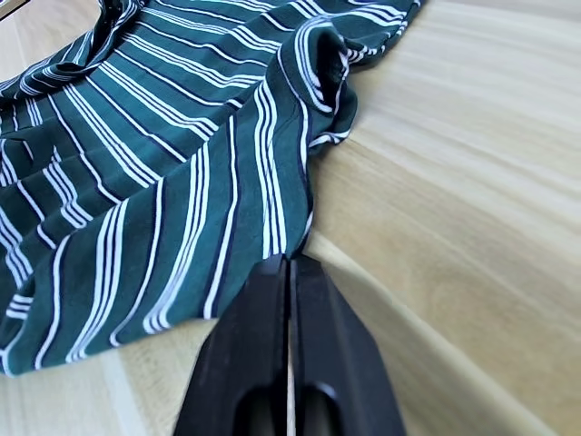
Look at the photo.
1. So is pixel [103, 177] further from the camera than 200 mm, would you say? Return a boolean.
false
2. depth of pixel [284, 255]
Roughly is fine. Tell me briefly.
It's 95 mm away.
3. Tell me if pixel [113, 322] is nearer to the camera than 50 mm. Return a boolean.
false
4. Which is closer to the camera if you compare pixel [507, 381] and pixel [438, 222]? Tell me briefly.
I'd say pixel [507, 381].
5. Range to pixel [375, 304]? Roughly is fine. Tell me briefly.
About 85 mm.
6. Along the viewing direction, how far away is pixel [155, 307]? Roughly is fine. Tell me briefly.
101 mm from the camera.
